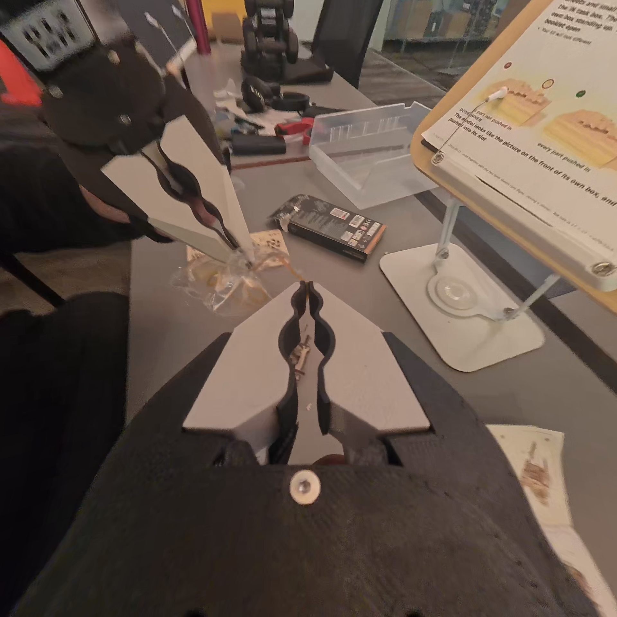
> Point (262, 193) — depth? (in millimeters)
553 mm
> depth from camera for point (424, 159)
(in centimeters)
33.0 cm
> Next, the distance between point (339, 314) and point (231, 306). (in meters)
0.068 m
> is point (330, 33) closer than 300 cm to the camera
yes
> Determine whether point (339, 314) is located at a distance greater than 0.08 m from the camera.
yes
